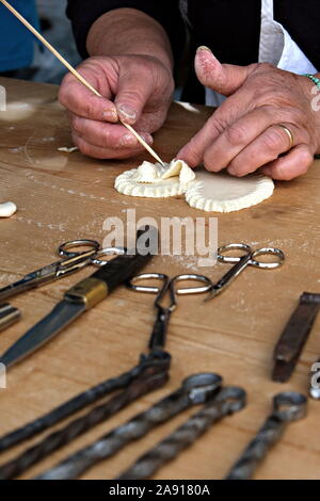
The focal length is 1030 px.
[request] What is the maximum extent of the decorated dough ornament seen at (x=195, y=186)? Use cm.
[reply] 12.3
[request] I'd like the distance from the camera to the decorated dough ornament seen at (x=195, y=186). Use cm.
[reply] 82.1
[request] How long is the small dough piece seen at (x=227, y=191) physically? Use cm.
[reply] 6.9
